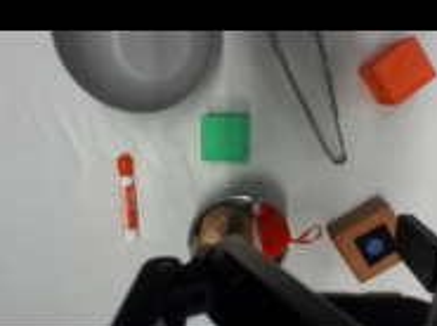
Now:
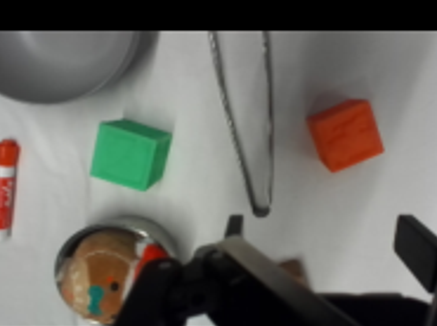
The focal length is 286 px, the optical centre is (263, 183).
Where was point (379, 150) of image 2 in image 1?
[432, 74]
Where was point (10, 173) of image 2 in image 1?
[131, 181]
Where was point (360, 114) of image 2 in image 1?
[409, 49]
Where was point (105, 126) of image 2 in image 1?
[205, 117]
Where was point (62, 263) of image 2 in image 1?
[193, 240]
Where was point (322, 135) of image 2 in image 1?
[382, 76]
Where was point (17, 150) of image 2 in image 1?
[131, 161]
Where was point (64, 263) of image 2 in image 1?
[194, 239]
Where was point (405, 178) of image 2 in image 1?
out of view
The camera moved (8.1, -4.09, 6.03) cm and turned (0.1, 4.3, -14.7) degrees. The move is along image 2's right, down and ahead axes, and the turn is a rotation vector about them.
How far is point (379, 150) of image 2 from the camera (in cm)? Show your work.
Same point in image 1: (432, 74)
Lens distortion: small
Without the rotation = (432, 74) rotated by (-0.1, -4.3, 14.7) degrees = (425, 121)
Shift in x = 425 − 379 = 46 px
Pixels from centre = 425 − 263 = 162 px
Depth = (focal length × move right − pixels from centre × move ahead) / shift = (286 × 8.1 − 162 × 6.03) / 46 = (2316.6 − 976.86) / 46 = 1339.74 / 46 = 29.1 cm
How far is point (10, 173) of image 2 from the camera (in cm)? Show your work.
Same point in image 1: (131, 181)
Lens distortion: small
Without the rotation = (131, 181) rotated by (-0.1, -4.3, 14.7) degrees = (109, 144)
Shift in x = 109 − 10 = 99 px
Pixels from centre = 109 − 263 = -154 px
Depth = (focal length × move right − pixels from centre × move ahead) / shift = (286 × 8.1 − (-154) × 6.03) / 99 = (2316.6 − (-928.62)) / 99 = 3245.22 / 99 = 32.8 cm
